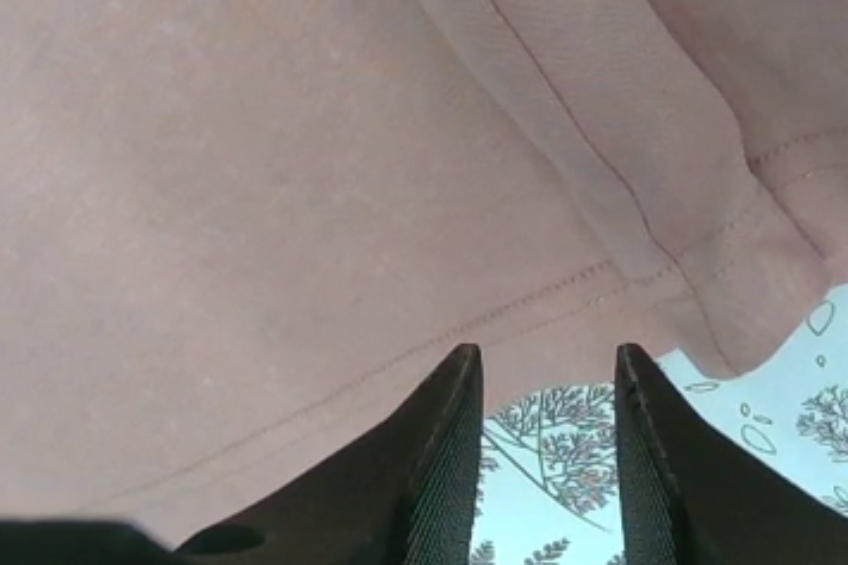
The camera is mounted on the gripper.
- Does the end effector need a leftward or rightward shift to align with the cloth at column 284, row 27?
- Left
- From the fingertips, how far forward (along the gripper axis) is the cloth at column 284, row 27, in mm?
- 57 mm
